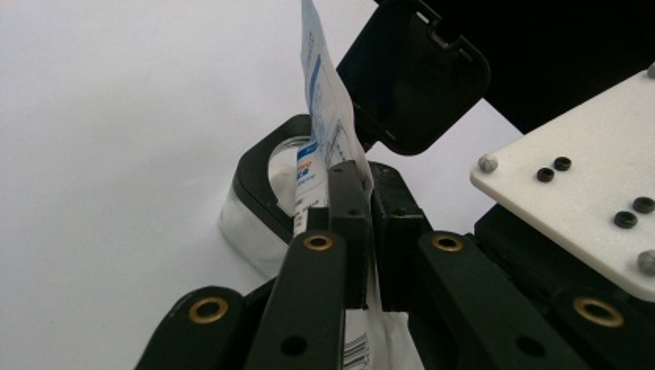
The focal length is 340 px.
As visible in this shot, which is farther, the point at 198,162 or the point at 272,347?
the point at 198,162

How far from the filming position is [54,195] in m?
0.209

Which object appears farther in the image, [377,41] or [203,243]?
[203,243]

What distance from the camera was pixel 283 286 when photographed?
62mm

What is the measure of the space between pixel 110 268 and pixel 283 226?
116mm

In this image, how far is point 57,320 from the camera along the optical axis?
18.2 centimetres

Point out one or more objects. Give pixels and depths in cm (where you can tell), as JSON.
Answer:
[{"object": "hinged black lid", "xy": [413, 77], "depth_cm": 18.9}, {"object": "thin film", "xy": [319, 99]}, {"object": "small clear container", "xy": [255, 209]}]

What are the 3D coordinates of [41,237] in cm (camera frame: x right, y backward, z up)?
(-16.7, -19.7, -3.1)

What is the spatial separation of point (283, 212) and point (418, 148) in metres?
0.091

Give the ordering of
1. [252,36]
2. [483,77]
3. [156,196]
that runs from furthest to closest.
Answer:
[252,36] > [156,196] > [483,77]

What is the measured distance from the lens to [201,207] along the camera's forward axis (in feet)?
0.795

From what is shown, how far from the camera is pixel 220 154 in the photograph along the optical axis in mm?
268

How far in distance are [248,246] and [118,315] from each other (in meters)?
0.082

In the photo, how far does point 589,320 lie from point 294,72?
12.87 inches

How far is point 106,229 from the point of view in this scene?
212 mm

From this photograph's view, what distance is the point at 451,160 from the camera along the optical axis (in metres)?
0.376

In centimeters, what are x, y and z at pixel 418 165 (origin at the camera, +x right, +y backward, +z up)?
(9.4, -35.1, 2.0)

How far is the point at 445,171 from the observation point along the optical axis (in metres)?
0.364
